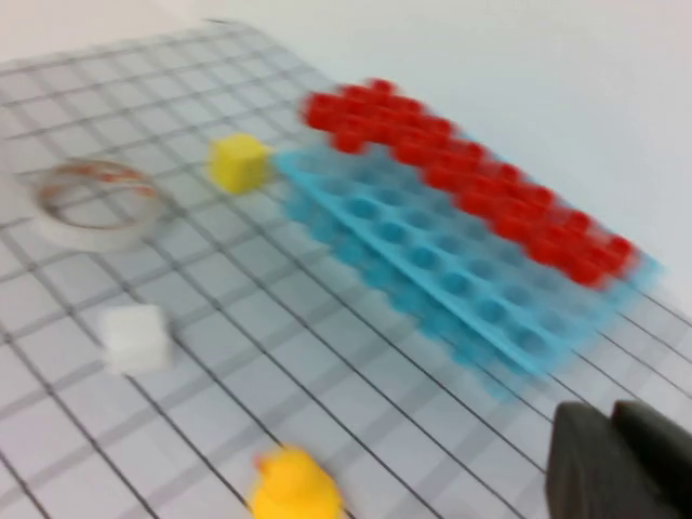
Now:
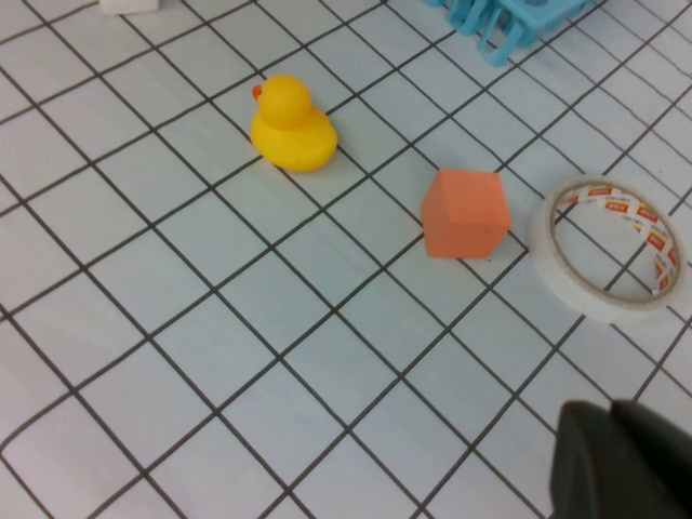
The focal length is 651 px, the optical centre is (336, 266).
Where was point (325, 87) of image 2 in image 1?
[335, 442]
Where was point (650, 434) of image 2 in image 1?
on the gripper
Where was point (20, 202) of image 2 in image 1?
out of view
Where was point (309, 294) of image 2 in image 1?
out of view
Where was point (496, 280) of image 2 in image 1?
out of view
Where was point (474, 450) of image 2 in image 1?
out of view
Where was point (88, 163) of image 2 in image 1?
out of view
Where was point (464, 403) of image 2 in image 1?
out of view
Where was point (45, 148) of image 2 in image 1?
out of view
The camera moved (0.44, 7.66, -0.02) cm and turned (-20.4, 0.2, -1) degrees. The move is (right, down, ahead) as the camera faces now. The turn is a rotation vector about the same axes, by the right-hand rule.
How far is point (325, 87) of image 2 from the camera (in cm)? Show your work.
In image 1: (335, 442)
Lens distortion: small
Without the rotation = (335, 442) rotated by (20.4, -0.2, 1) degrees = (332, 206)
Shift in y = 206 - 87 = 119 px
Pixels from centre = 206 - 266 = -60 px
Depth = (focal length × move down - pixels from centre × move ahead) / shift = (651 × 7.66 - (-60) × (-0.02)) / 119 = (4986.66 - 1.2) / 119 = 4985.46 / 119 = 41.9 cm
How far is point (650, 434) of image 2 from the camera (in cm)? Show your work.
In image 1: it moves with the camera, so can't triangulate
Depth ≈ 9.8 cm
